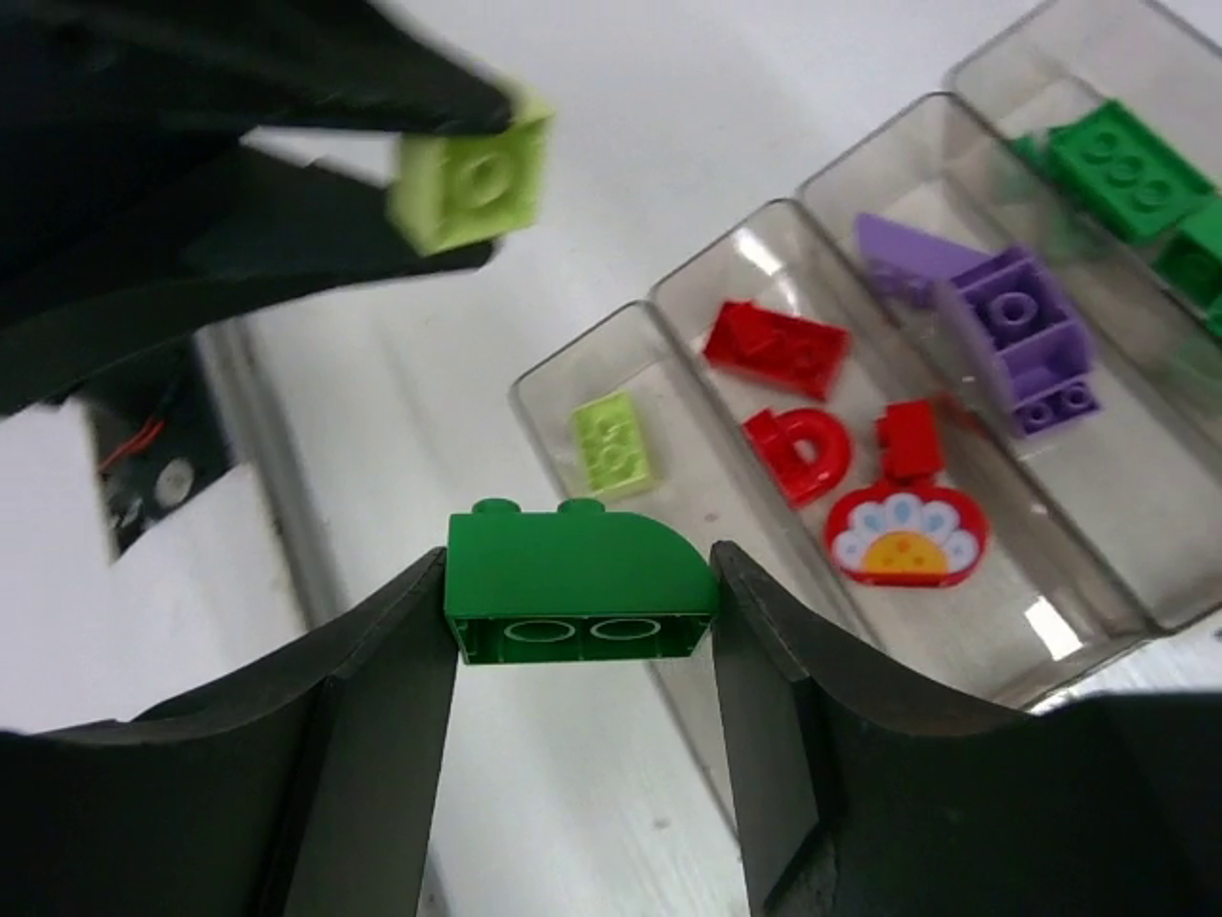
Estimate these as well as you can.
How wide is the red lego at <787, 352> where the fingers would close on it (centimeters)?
3.5
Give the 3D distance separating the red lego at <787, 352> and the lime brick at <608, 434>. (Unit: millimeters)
97
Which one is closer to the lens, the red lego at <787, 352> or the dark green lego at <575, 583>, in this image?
dark green lego
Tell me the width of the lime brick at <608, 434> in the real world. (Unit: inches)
1.3
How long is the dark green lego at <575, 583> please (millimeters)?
46
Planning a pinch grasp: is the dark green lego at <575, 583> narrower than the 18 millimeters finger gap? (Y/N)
N
